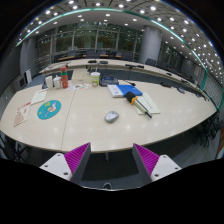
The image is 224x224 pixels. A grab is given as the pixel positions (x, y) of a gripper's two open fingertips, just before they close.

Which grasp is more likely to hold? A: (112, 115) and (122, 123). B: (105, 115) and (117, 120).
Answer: B

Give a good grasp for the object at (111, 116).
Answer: [[104, 116], [116, 121]]

